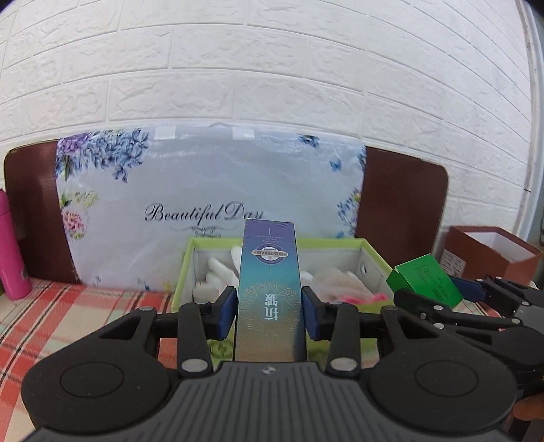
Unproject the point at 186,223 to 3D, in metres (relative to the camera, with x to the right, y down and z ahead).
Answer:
(-0.118, -0.010, 0.352)

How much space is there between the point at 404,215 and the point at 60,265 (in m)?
0.63

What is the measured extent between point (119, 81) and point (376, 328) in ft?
1.36

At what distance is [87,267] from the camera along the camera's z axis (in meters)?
0.35

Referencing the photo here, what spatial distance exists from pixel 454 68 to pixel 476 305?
0.48 meters

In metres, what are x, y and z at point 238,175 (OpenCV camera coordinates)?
(-0.041, -0.074, 0.339)

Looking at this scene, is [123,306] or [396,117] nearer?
[123,306]

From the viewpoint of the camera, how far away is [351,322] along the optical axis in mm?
85

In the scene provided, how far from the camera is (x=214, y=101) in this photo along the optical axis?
31.8 cm

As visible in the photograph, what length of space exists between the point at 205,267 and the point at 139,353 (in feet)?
1.06

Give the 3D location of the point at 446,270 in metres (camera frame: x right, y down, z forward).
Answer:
(0.397, 0.089, 0.456)

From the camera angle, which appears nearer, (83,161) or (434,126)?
(83,161)

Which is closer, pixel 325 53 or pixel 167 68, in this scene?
pixel 167 68

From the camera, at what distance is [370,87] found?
339mm

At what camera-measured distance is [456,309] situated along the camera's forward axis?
353 mm

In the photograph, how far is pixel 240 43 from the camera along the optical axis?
0.29 metres

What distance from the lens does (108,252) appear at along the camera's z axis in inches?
13.63

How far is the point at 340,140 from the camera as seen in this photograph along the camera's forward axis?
351 millimetres

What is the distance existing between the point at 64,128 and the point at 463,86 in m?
0.76

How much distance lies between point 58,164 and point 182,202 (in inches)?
8.73

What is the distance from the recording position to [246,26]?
0.912 feet
